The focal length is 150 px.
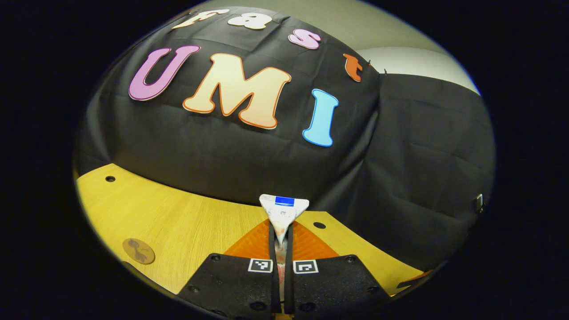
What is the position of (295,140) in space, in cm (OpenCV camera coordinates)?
(4.4, -10.5, 60.0)

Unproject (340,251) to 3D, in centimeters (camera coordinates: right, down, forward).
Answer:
(19.4, 35.5, 37.6)

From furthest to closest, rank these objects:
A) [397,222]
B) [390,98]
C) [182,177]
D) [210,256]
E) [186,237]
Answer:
[390,98]
[397,222]
[182,177]
[186,237]
[210,256]

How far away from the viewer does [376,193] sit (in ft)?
2.278

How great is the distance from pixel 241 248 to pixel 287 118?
55.5 cm

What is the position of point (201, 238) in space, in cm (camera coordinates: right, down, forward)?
(-19.8, 20.5, 24.5)

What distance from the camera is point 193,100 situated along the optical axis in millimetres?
379

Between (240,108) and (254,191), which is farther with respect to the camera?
(254,191)

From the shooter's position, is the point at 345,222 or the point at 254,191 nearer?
the point at 254,191

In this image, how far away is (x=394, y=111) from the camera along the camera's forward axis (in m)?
0.673

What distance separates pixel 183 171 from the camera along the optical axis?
0.435 metres

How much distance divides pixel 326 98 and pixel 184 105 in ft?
2.046

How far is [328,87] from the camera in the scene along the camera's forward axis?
61.2 centimetres

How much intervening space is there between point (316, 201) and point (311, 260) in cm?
74.6

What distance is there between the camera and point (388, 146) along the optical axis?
2.264 feet

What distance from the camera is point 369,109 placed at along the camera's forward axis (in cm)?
75.8

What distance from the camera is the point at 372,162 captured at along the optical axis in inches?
29.86

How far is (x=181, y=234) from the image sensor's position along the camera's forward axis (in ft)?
0.740

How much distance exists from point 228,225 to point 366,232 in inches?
30.85

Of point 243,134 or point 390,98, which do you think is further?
point 390,98

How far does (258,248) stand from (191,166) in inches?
19.29

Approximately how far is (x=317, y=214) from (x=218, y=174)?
1.654 ft

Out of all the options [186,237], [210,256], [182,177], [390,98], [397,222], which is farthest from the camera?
[390,98]
